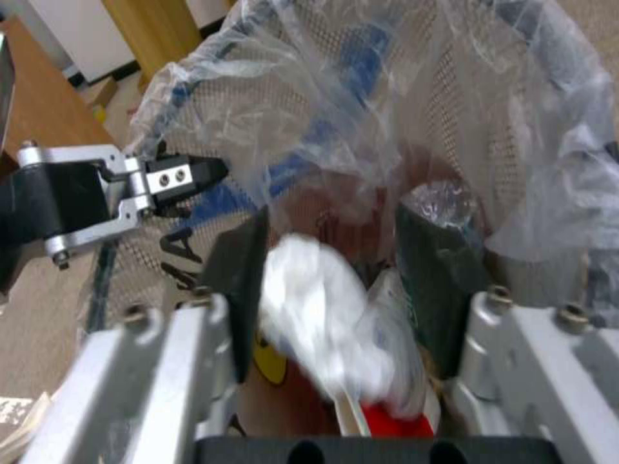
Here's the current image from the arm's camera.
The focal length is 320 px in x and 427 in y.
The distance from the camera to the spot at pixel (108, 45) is 1735 millimetres.
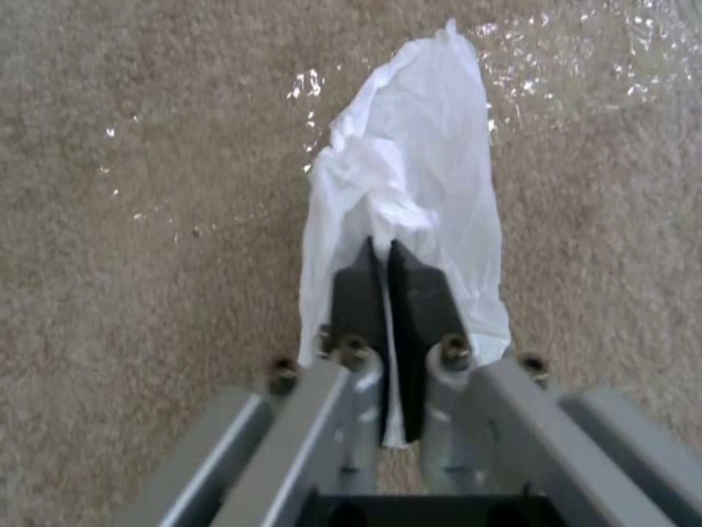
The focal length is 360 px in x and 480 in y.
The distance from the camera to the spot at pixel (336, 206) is 137 millimetres.
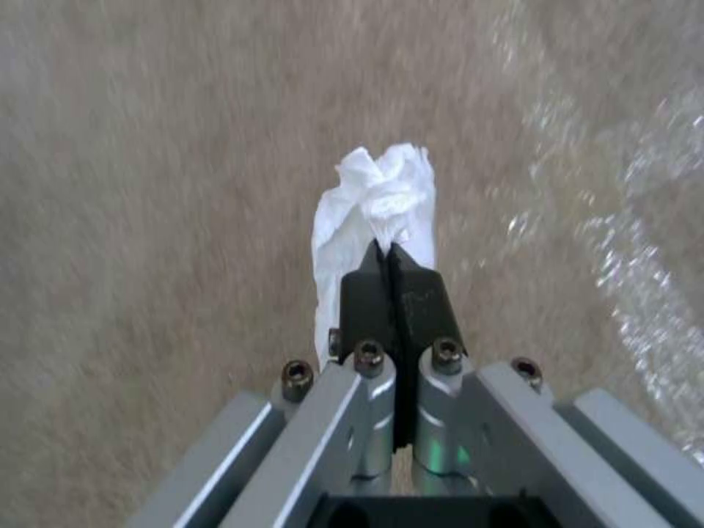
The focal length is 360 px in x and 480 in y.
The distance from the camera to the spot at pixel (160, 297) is 218 millimetres.
